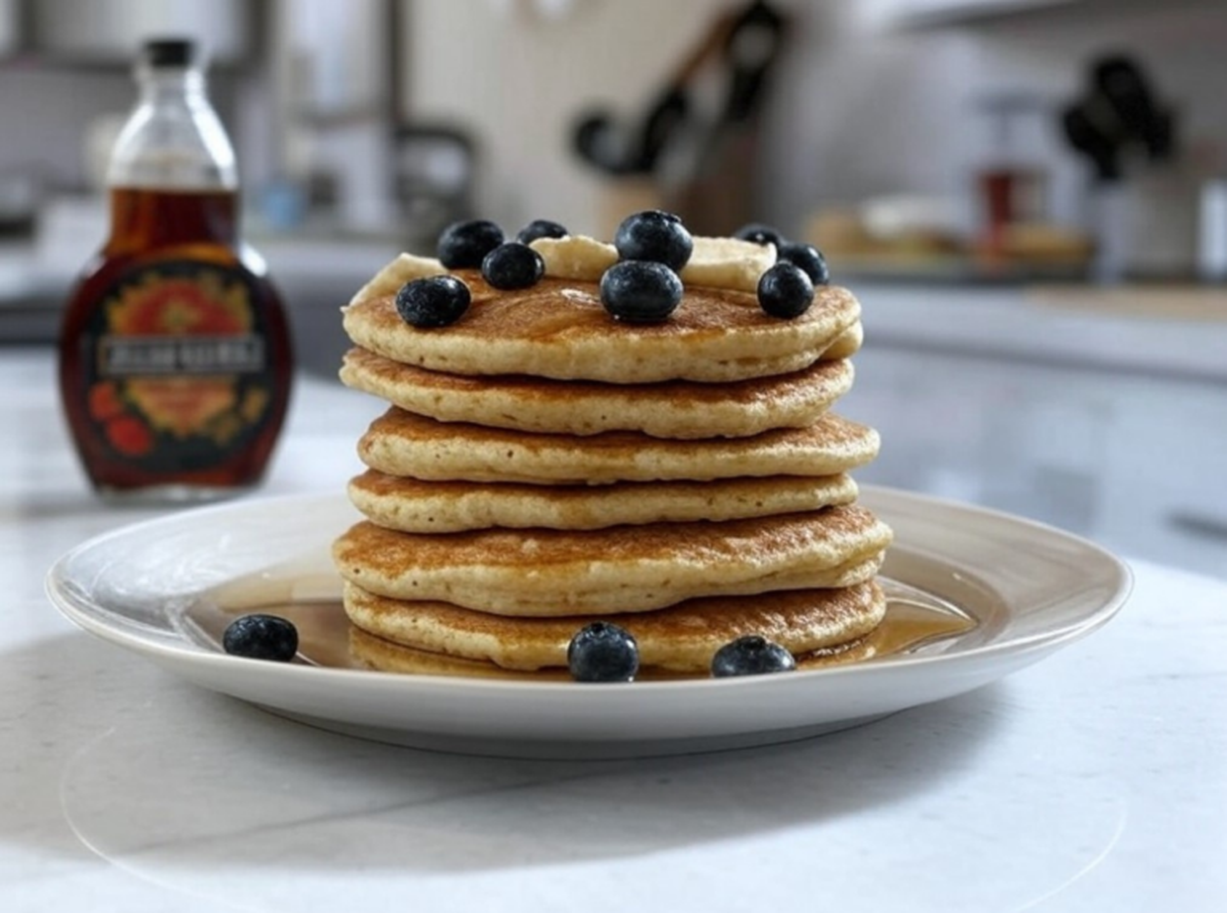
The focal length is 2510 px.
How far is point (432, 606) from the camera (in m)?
0.590
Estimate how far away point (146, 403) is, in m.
0.864
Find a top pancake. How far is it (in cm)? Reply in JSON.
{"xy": [607, 342], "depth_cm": 57.2}
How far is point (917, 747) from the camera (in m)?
0.532
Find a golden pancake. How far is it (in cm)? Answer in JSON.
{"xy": [615, 563], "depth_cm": 56.6}
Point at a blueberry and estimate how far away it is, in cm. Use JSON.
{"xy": [751, 657], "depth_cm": 54.1}
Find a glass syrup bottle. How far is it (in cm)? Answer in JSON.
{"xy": [174, 309], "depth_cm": 87.0}
